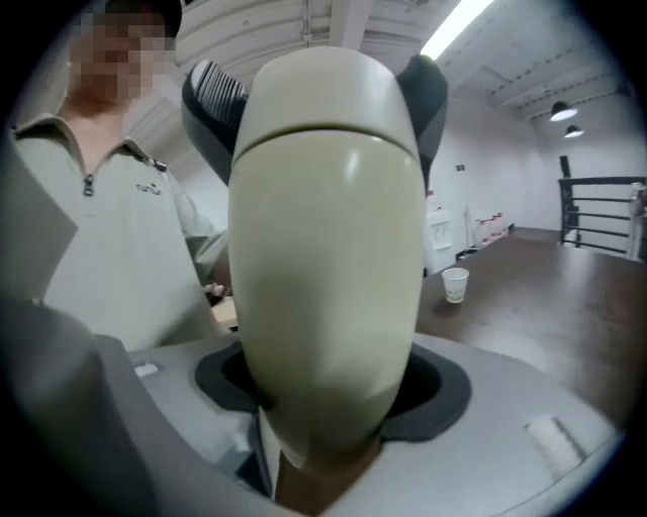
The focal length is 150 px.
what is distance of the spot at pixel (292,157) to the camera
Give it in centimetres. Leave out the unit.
3.8
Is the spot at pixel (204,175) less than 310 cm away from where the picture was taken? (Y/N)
Y
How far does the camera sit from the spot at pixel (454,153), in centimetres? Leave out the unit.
160.9
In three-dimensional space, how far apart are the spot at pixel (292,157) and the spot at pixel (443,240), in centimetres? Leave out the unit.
206.9
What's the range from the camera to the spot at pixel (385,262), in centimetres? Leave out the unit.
4.3
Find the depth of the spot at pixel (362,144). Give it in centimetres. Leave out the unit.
3.8
